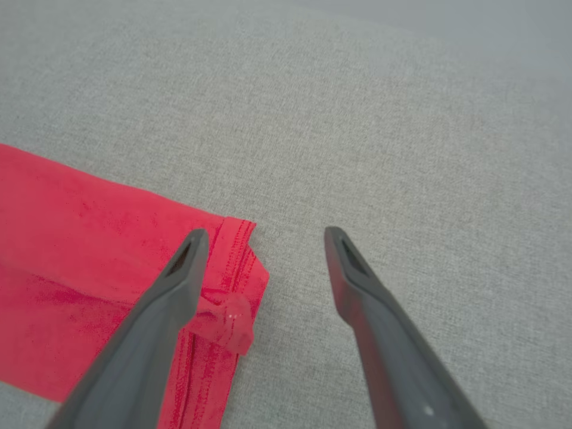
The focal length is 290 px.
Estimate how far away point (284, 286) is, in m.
0.196
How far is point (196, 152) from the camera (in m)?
0.235
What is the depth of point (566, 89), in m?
0.293
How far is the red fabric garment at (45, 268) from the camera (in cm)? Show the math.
Real span ≈ 14.2 cm
Edges: (7, 382), (78, 171)
Span in pixels = √((78 - 7)² + (382 - 171)²) = 223 px
Distance from the camera = focal length · real span / span in pixels = 290 · 14.2 / 223 = 18.5 cm
